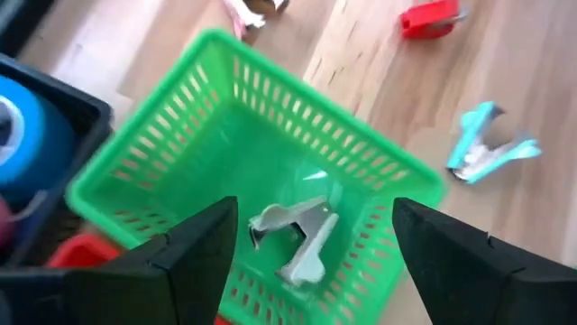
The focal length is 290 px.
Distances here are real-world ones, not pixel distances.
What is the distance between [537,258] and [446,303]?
0.02 metres

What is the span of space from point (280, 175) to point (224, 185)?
3.8 cm

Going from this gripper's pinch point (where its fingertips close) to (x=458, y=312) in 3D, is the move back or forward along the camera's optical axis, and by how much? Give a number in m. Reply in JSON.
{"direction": "back", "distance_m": 0.037}

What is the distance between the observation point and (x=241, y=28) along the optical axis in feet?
0.69

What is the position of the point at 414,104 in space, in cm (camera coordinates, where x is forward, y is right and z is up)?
(22.7, 9.6, 4.7)

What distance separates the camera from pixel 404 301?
0.642ft

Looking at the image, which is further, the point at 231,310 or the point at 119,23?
the point at 119,23

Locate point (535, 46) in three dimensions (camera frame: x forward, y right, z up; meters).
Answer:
(0.252, 0.213, 0.104)

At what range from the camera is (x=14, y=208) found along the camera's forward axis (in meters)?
0.14

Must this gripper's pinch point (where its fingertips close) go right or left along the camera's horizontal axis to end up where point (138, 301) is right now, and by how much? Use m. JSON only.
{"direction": "left", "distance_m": 0.036}

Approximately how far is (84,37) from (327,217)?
21.3cm

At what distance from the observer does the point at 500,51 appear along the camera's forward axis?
246 mm

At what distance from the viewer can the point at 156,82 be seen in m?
0.21

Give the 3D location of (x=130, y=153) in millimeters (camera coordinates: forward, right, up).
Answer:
(149, -83, 6)

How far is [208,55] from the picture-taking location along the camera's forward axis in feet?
0.53

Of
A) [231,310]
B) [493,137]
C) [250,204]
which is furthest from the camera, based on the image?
[493,137]

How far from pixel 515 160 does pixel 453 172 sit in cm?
5.8

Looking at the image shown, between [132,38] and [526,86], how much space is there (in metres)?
0.32

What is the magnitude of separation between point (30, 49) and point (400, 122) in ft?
0.89

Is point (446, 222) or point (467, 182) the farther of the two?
point (467, 182)

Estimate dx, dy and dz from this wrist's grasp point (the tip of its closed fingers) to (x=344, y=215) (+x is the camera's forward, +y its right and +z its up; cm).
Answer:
(8.9, 2.6, -1.5)

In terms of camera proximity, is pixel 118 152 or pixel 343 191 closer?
pixel 118 152

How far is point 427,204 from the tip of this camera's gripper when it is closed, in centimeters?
7.0

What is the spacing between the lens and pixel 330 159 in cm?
19.5

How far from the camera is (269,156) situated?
20.2 centimetres

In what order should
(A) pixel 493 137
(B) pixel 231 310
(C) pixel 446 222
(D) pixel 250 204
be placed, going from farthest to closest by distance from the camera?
(A) pixel 493 137 → (D) pixel 250 204 → (B) pixel 231 310 → (C) pixel 446 222

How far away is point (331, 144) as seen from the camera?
18.1 centimetres
